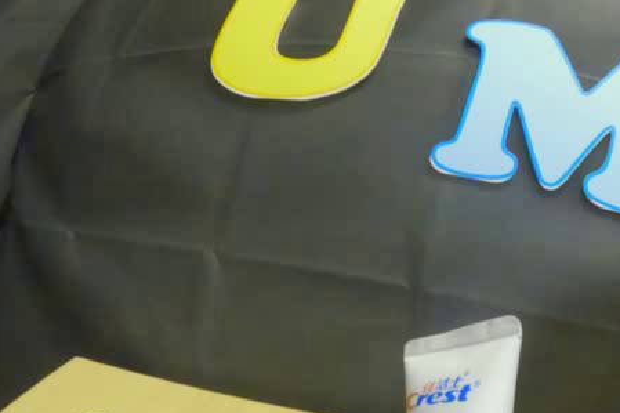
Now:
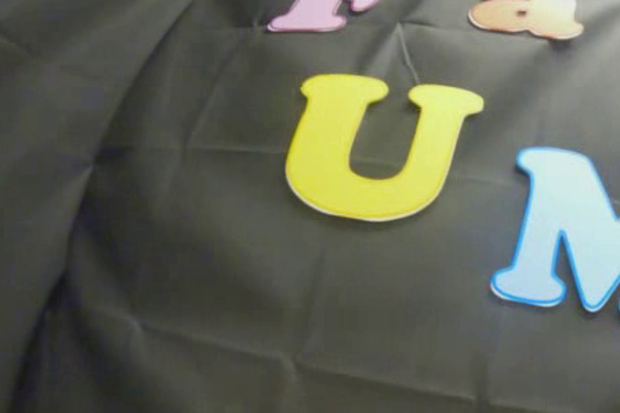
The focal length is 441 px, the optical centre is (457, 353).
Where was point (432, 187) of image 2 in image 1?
[368, 61]
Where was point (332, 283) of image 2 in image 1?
[254, 168]
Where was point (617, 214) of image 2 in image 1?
[585, 88]
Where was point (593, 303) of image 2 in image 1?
[550, 180]
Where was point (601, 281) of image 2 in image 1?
[561, 156]
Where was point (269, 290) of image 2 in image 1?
[191, 182]
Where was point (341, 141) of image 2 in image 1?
[270, 27]
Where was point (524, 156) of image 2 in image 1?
[475, 28]
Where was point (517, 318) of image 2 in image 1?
[459, 195]
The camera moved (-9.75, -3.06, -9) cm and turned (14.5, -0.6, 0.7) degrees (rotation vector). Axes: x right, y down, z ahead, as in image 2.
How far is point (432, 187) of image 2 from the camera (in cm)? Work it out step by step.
In image 1: (368, 61)
Lens distortion: too large to triangulate
Depth by eye ≈ 75.4 cm
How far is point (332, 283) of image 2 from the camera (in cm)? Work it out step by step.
In image 1: (254, 168)
Lens distortion: too large to triangulate
Depth by eye ≈ 74.7 cm
